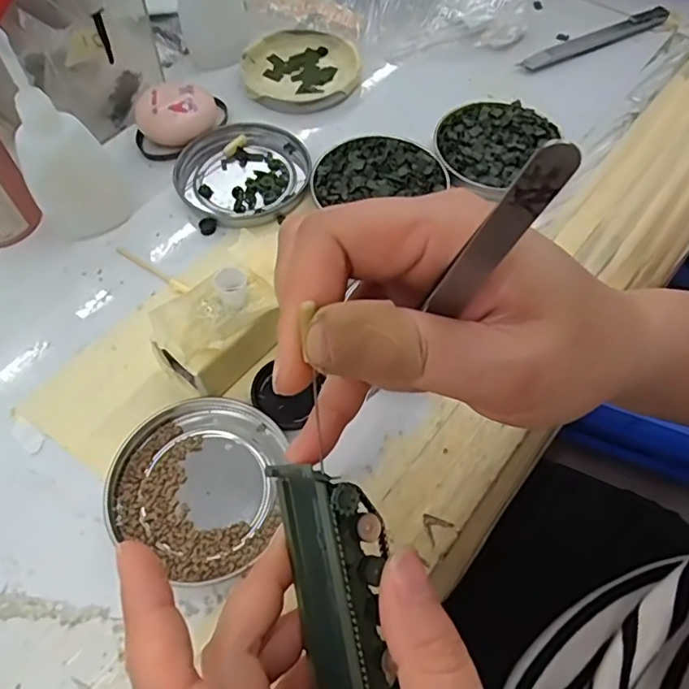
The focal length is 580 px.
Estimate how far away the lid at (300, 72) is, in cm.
39.7
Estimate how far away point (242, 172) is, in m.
0.343
